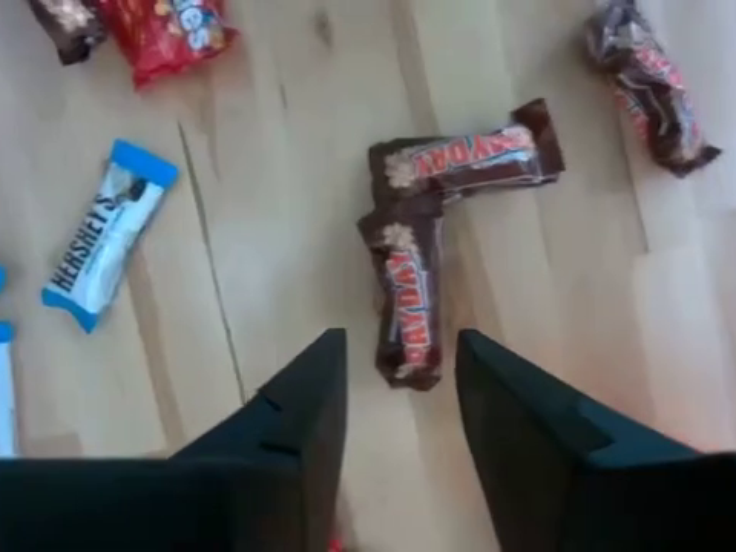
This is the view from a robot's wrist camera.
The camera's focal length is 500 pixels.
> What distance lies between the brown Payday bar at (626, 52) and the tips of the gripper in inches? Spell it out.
Eight inches.
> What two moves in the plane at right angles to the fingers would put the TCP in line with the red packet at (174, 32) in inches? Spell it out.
Four inches left, then three inches up.
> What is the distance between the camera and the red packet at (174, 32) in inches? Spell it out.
Nine inches.
